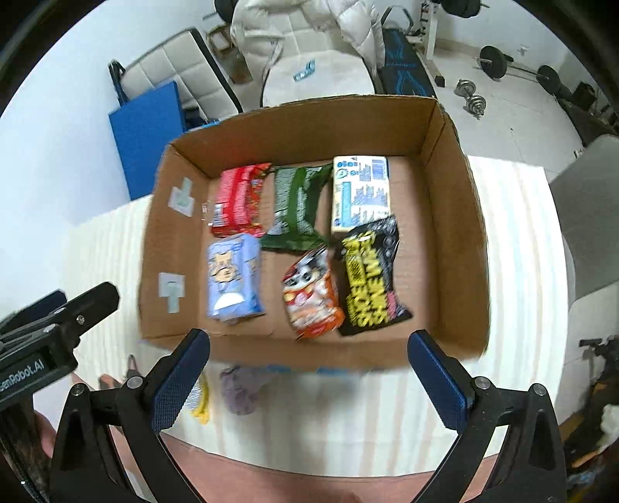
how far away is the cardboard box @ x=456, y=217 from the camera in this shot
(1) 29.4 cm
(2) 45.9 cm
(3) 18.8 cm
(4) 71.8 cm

3

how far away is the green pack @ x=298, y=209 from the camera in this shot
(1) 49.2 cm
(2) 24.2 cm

2

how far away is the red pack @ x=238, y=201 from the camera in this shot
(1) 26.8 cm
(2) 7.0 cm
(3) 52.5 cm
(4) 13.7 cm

1

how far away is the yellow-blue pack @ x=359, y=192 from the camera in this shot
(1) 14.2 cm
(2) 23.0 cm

2

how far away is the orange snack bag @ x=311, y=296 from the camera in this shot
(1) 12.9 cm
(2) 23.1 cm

2

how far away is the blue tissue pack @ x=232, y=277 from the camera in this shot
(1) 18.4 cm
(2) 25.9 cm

2

